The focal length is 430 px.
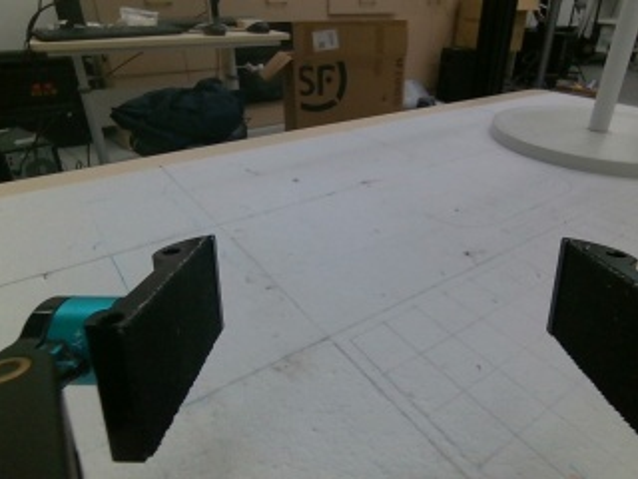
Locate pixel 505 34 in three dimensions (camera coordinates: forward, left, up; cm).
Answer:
(171.1, -75.8, 83.1)

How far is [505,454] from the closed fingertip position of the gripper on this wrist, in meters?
0.085

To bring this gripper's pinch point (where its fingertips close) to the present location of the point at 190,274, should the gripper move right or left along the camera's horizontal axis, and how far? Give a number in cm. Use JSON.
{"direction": "left", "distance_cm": 4.3}

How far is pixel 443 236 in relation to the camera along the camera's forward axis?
0.274 meters

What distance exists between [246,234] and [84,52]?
1307mm

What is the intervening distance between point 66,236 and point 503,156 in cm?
36.8

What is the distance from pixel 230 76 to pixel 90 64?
31.71 inches

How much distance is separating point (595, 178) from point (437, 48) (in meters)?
3.060

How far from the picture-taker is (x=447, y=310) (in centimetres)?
20.9

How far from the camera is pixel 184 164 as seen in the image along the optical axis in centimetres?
39.9

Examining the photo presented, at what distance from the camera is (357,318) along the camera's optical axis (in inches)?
8.11

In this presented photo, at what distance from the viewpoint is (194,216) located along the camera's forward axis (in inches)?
12.01

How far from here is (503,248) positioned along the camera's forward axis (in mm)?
259

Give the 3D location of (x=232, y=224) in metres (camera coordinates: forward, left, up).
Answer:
(0.294, 0.058, 0.010)

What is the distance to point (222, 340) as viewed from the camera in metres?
0.195

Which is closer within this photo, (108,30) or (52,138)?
(108,30)

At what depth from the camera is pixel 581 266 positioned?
8.9 centimetres

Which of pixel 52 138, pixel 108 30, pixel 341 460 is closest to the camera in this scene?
pixel 341 460

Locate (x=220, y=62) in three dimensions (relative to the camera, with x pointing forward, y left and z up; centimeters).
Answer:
(204.3, 45.8, 82.3)

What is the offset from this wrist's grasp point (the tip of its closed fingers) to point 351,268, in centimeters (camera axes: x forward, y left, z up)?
(13.1, -0.3, -0.9)

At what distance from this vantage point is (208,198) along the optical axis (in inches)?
13.07

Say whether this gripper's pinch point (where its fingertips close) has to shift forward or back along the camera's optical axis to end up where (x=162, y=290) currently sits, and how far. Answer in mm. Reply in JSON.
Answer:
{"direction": "back", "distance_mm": 33}

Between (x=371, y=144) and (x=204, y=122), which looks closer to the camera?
(x=371, y=144)

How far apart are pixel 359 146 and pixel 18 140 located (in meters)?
1.508

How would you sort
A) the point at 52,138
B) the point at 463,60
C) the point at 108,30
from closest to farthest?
the point at 108,30 < the point at 52,138 < the point at 463,60

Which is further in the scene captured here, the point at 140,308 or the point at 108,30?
the point at 108,30

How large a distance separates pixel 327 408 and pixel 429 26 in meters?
3.287
